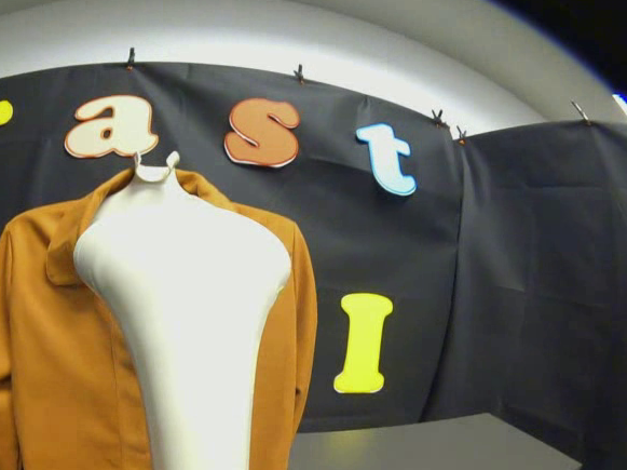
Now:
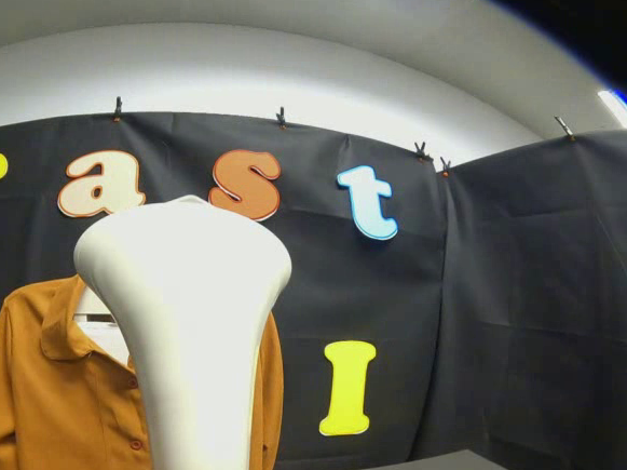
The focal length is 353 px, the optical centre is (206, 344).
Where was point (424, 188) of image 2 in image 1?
[441, 152]
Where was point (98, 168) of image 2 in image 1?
[109, 111]
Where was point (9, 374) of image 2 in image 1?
[7, 308]
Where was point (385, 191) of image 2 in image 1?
[404, 150]
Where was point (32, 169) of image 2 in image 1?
[39, 114]
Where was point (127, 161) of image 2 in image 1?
[140, 105]
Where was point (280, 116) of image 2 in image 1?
[297, 72]
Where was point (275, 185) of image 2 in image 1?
[294, 133]
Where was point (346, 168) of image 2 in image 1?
[365, 124]
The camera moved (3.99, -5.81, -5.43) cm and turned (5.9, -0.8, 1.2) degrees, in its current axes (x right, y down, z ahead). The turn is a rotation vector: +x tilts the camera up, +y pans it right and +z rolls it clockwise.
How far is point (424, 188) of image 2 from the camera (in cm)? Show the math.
In image 1: (441, 152)
Lens distortion: too large to triangulate
Depth ~ 89.9 cm
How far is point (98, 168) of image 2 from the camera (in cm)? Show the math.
In image 1: (109, 111)
Lens distortion: too large to triangulate
Depth ~ 81.5 cm
